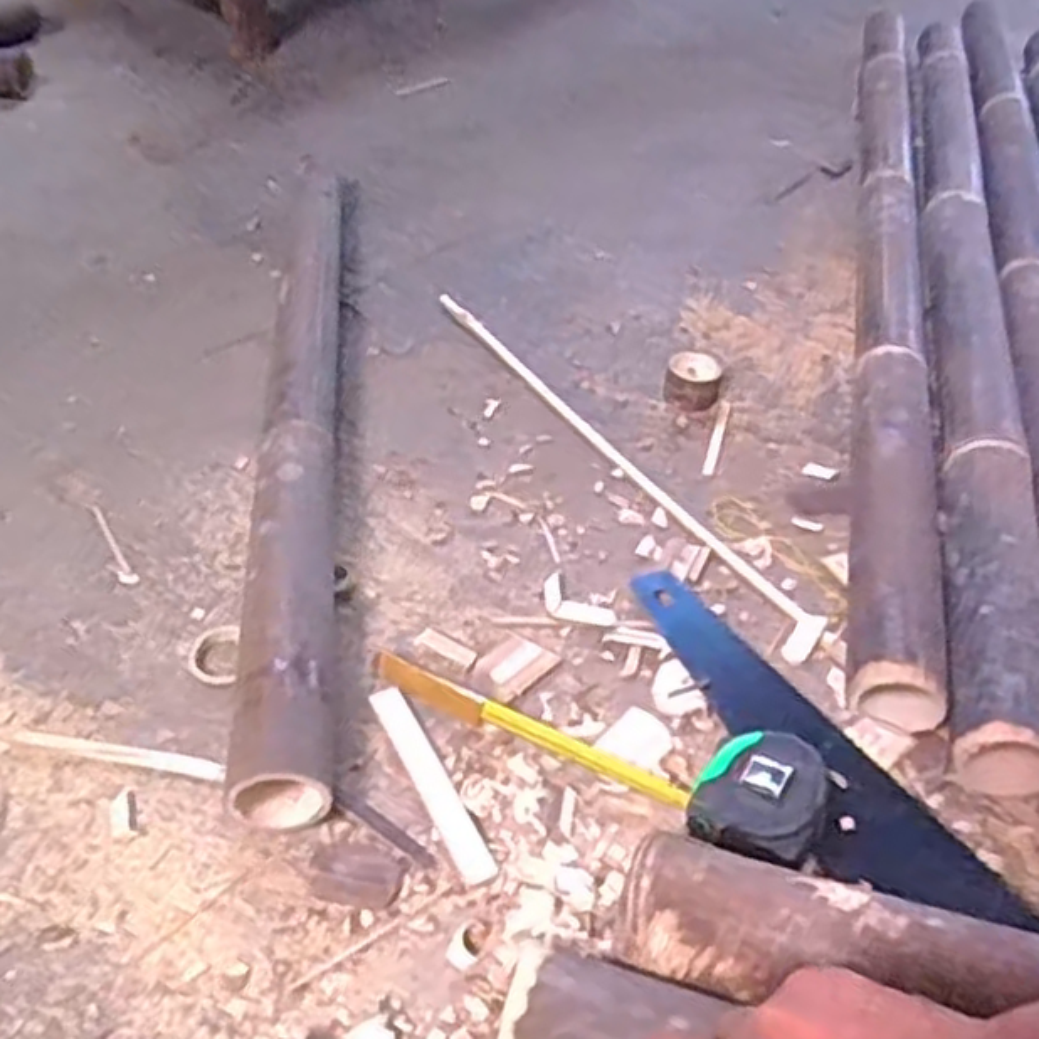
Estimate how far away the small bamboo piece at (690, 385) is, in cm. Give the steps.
Opposite edges: (693, 351), (693, 412)
True size ≈ 6.0 cm
Apparent size = 412 - 351 = 61 px
Focal length ≈ 1070 px
Distance = focal length × true size / apparent size = 1070 × 6.0 / 61 = 105.2 cm
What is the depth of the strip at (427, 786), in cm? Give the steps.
Opposite edges: (383, 688), (484, 882)
True size ≈ 14.6 cm
Apparent size = √((484 - 383)² + (882 - 688)²) = 219 px
Distance = focal length × true size / apparent size = 1070 × 14.6 / 219 = 71.3 cm
